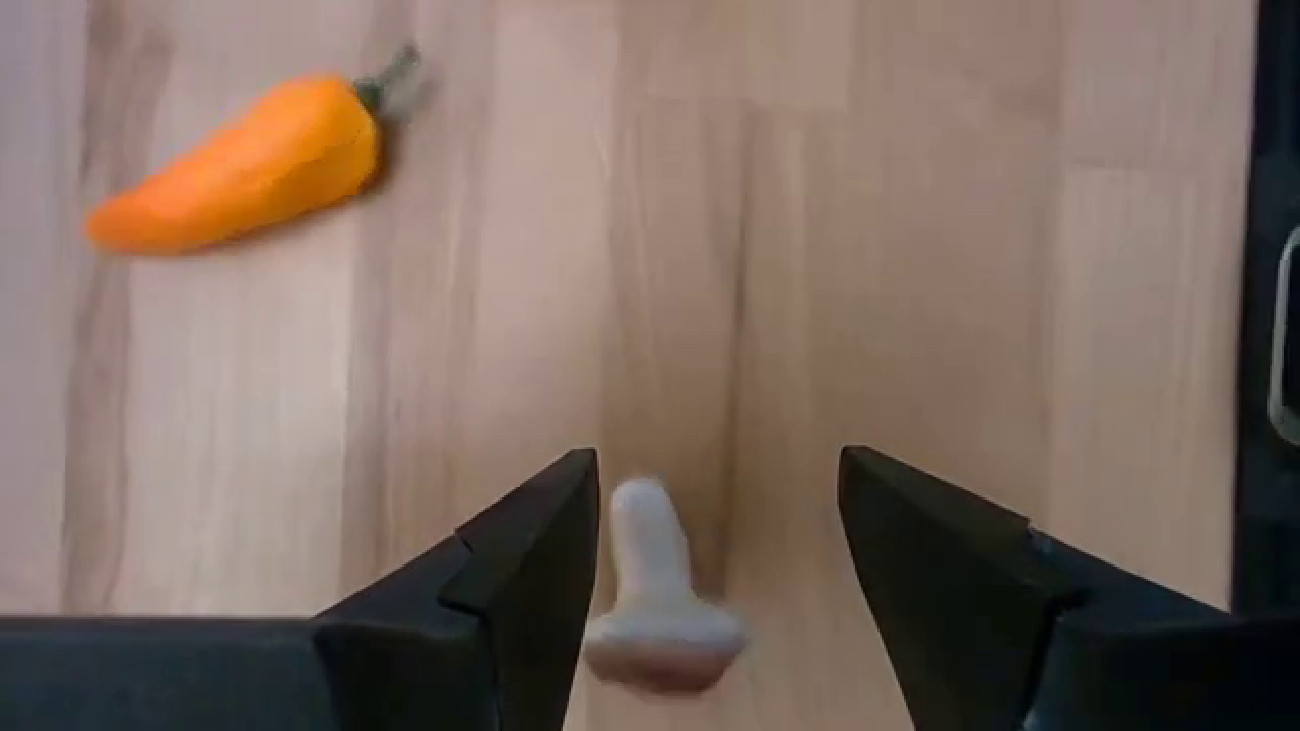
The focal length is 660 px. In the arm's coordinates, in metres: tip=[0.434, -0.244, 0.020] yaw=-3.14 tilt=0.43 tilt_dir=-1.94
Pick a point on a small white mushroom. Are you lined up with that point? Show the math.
Small white mushroom: pixel (655, 597)
Where the gripper would land: (694, 476)
Gap right in the image ≈ -0.009 m
Gap up in the image ≈ -0.020 m
Image right, in the arm's axes = (cos(yaw), sin(yaw)) = (cos(-3.14), sin(-3.14)) = (-1.000, -0.002)
Image up, in the arm's axes = (-sin(yaw), cos(yaw)) = (0.002, -1.000)
Move = gap right × image right + gap up × image up = -0.009 × (-1.000, -0.002) + (-0.020) × (0.002, -1.000) = (0.009, 0.020) m
Target = tip + move = (0.434, -0.244) + (0.009, 0.020) = (0.443, -0.224) m
Length of the move = √(0.009² + 0.020²) = 0.022 m
Lined up (within 0.02 m)? 0.022 ≥ 0.02, so no
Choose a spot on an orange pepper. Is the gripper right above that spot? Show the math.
Orange pepper: pixel (246, 165)
Where the gripper would land: (694, 476)
Gap right in the image ≈ -0.077 m
Gap up in the image ≈ 0.053 m
Image right, in the arm's axes = (cos(yaw), sin(yaw)) = (cos(-3.14), sin(-3.14)) = (-1.000, -0.002)
Image up, in the arm's axes = (-sin(yaw), cos(yaw)) = (0.002, -1.000)
Move = gap right × image right + gap up × image up = -0.077 × (-1.000, -0.002) + 0.053 × (0.002, -1.000) = (0.077, -0.053) m
Target = tip + move = (0.434, -0.244) + (0.077, -0.053) = (0.511, -0.297) m
Length of the move = √(0.077² + (-0.053)²) = 0.093 m
Lined up (within 0.02 m)? 0.093 ≥ 0.02, so no
